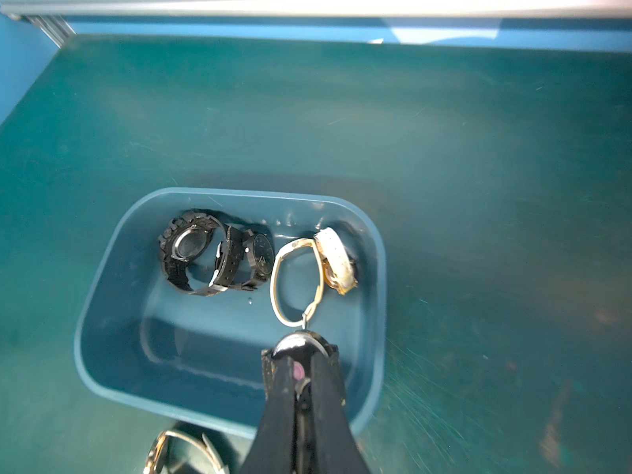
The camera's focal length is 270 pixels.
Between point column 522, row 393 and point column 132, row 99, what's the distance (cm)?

About 58.1 cm

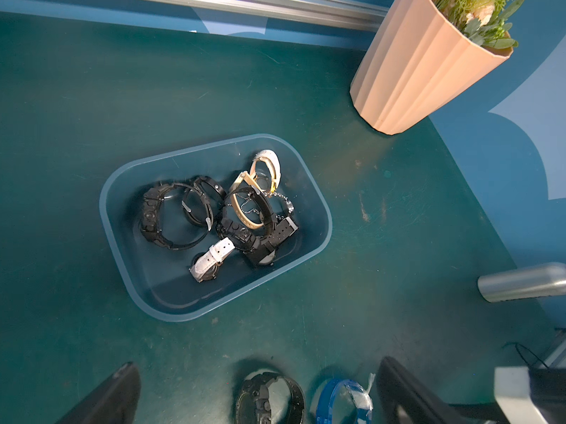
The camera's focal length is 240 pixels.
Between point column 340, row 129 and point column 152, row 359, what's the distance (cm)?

About 45.3 cm

